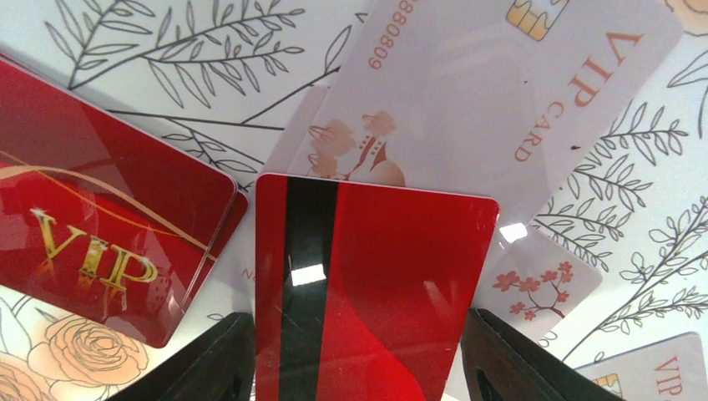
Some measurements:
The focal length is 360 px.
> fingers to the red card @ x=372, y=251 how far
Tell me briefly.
From the end effector fingertips to the red card @ x=372, y=251 it is 1.0in.
